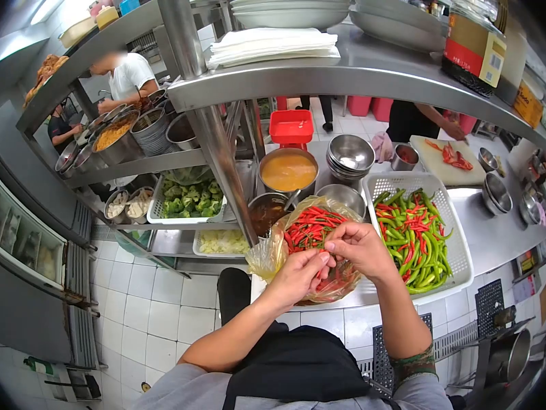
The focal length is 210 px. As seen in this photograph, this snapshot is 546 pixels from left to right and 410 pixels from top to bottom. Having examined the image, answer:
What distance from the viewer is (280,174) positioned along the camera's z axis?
70.1 centimetres

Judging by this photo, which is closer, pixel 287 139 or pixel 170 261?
pixel 287 139

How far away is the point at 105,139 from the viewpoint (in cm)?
41.8

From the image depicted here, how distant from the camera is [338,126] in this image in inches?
86.06

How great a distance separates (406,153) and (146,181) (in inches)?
46.15

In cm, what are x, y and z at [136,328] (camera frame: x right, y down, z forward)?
(-109.0, 98.4, 119.5)

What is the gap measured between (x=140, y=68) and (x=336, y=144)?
3.349 feet

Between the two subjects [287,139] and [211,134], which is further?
[287,139]

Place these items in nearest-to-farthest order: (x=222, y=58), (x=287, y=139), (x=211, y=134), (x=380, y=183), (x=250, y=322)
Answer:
(x=222, y=58) → (x=211, y=134) → (x=250, y=322) → (x=287, y=139) → (x=380, y=183)

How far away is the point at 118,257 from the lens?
1493mm

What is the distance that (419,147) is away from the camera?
2.587 feet

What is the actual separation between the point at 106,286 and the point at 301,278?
1961mm

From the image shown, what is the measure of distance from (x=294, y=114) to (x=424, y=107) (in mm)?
665

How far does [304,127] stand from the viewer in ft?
2.349

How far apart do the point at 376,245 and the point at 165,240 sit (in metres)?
1.048

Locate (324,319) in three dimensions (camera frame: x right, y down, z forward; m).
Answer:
(0.333, 0.737, 1.186)

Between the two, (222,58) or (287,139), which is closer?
(222,58)

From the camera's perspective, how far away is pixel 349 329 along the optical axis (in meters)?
1.156

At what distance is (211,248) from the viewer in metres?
0.933

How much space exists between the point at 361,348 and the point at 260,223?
1243mm

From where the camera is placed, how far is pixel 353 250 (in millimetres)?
302

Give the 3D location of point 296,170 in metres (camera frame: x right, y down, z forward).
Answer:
(0.081, -0.115, 0.701)

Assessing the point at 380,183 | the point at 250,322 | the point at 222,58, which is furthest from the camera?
the point at 380,183
